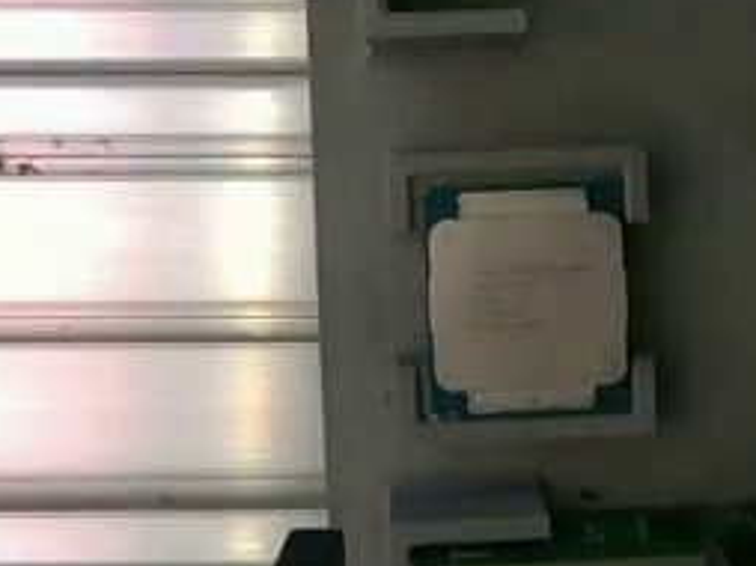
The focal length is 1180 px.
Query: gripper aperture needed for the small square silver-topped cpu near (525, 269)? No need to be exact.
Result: ~4 centimetres
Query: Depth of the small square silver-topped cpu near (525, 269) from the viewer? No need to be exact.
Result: ~26 centimetres
